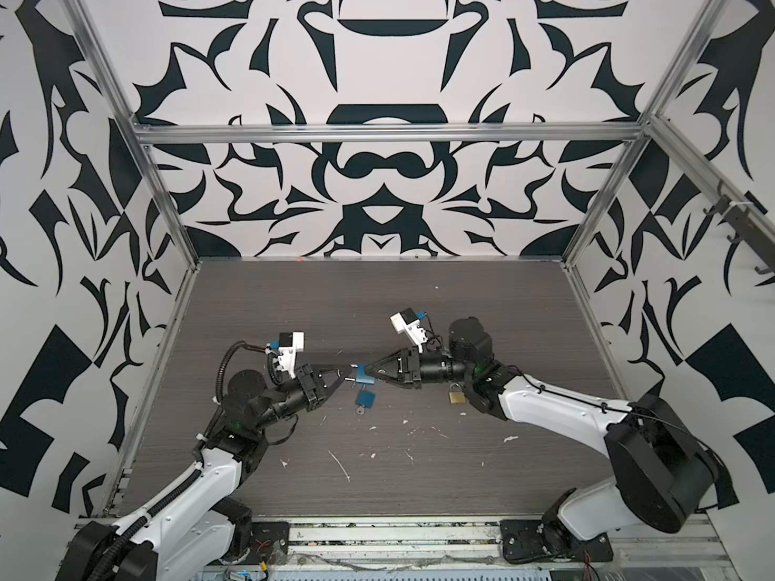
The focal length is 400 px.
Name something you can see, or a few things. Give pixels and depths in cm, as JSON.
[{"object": "aluminium base rail", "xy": [313, 543], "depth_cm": 76.6}]
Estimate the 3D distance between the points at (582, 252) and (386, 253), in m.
0.605
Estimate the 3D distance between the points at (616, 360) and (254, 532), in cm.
98.6
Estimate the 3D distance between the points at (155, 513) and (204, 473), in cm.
8.4
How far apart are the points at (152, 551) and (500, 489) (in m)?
0.658
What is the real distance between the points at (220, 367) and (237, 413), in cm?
7.3
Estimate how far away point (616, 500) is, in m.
0.525
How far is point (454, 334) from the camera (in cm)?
65.7
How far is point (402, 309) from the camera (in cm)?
76.7
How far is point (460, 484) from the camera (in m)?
0.826
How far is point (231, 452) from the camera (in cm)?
60.4
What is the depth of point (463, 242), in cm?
124.8
